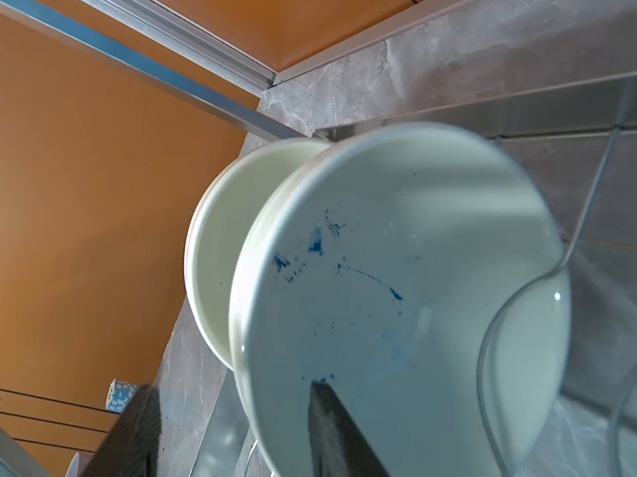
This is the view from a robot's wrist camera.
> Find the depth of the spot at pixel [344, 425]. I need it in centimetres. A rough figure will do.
~8 centimetres
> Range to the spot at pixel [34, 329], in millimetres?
~527 millimetres
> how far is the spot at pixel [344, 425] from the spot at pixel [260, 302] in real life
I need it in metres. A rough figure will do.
~0.03 metres
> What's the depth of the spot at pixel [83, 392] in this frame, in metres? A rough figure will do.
~0.59 metres
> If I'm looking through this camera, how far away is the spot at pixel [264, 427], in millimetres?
~102 millimetres
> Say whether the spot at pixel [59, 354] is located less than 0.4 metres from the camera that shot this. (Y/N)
N
